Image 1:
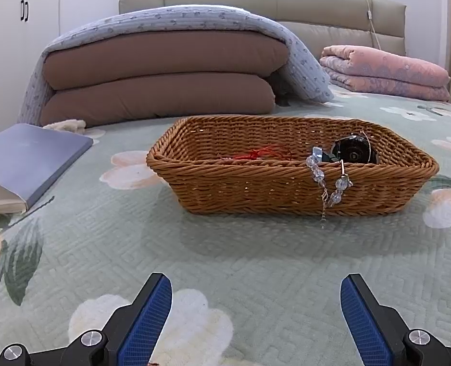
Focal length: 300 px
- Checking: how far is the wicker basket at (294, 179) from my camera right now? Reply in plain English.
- In camera coordinates, the wicker basket at (294, 179) has a depth of 9.8 inches.
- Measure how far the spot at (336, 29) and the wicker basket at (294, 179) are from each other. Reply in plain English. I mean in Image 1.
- Measured in 3D, the distance from the spot at (336, 29) to the wicker basket at (294, 179) is 70.5 inches.
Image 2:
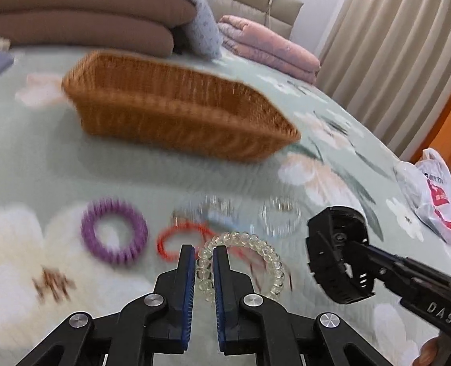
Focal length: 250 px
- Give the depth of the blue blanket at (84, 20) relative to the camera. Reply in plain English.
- From where the picture was taken, the blue blanket at (84, 20) is about 18.1 inches away.
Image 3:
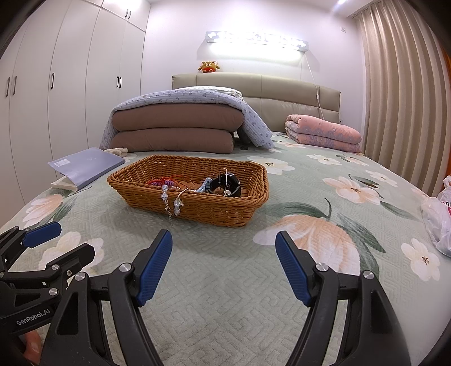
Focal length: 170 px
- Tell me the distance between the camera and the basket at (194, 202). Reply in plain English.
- From where the picture was taken, the basket at (194, 202) is about 9.6 inches away.
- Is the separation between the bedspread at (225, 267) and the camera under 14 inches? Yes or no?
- yes
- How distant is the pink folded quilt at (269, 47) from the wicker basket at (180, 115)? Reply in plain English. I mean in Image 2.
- The 3D distance between the wicker basket at (180, 115) and the pink folded quilt at (269, 47) comes to 50.0 inches.
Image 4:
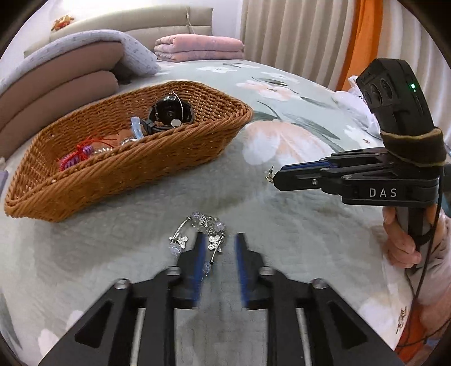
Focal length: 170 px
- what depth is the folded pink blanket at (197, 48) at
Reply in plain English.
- The camera sees the folded pink blanket at (197, 48) at a depth of 35.0 inches.
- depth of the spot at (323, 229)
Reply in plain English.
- The spot at (323, 229) appears at a camera distance of 6.0 inches.
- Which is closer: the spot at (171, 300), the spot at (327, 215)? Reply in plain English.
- Comparing the spot at (171, 300) with the spot at (327, 215), the nearer to the camera is the spot at (171, 300).
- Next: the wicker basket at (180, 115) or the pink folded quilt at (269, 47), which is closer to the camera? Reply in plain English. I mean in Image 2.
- Checking the wicker basket at (180, 115) against the pink folded quilt at (269, 47), the one with less depth is the wicker basket.
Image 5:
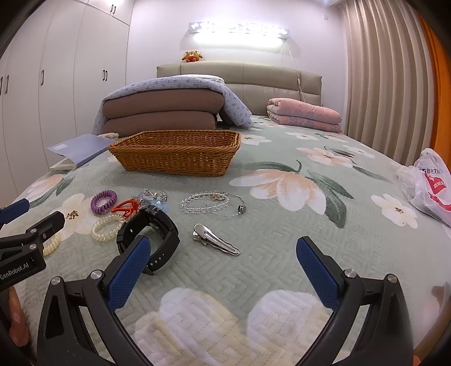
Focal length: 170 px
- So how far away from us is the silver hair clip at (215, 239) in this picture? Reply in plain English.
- The silver hair clip at (215, 239) lies at roughly 7.1 inches from the camera.
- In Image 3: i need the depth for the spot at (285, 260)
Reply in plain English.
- Looking through the camera, the spot at (285, 260) is about 3.8 inches away.
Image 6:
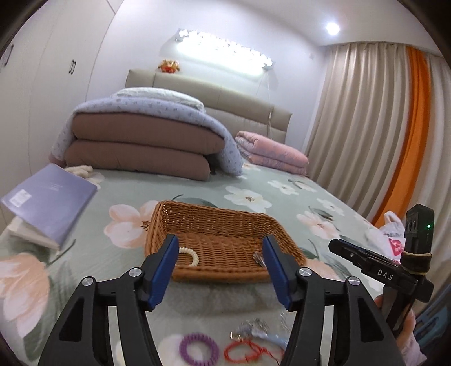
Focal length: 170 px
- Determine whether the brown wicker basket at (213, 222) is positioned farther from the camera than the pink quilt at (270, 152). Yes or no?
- no
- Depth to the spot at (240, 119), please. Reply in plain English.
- Along the camera's viewing axis, the spot at (240, 119) is 68.3 inches out.
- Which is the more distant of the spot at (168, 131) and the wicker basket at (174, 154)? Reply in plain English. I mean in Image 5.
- Comparing how far the spot at (168, 131) and the wicker basket at (174, 154) are from the camera, the farther is the spot at (168, 131).
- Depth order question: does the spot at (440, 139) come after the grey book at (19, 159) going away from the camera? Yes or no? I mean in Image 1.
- yes
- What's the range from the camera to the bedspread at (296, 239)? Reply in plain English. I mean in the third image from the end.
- The bedspread at (296, 239) appears at a camera distance of 5.7 inches.
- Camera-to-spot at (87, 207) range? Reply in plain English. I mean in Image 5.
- The spot at (87, 207) sits 8.9 inches from the camera.
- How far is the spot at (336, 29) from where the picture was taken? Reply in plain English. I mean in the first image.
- The picture puts the spot at (336, 29) at a depth of 63.5 inches.
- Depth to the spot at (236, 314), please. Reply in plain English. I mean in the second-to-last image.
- Seen from the camera, the spot at (236, 314) lies at a depth of 4.4 inches.
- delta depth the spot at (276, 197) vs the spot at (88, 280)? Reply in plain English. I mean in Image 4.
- Measured from the camera, the spot at (276, 197) sits behind the spot at (88, 280) by 3.0 inches.
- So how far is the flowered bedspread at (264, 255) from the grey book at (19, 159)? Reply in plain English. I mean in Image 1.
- The distance of the flowered bedspread at (264, 255) from the grey book at (19, 159) is about 15.6 inches.
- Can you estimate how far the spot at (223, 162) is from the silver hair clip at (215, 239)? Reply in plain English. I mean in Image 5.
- Taking depth into account, the silver hair clip at (215, 239) and the spot at (223, 162) are 6.5 inches apart.
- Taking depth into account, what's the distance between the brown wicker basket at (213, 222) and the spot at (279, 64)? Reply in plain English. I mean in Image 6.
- The distance separating the brown wicker basket at (213, 222) and the spot at (279, 64) is roughly 88.6 inches.
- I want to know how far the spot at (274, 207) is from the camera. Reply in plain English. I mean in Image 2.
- The estimated depth of the spot at (274, 207) from the camera is 10.8 inches.
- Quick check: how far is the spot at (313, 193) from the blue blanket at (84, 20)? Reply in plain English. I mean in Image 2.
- The Euclidean distance from the spot at (313, 193) to the blue blanket at (84, 20) measures 26.4 inches.
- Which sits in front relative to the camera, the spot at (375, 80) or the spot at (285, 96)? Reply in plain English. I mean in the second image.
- Of the spot at (375, 80) and the spot at (285, 96), the lower depth value goes to the spot at (285, 96).
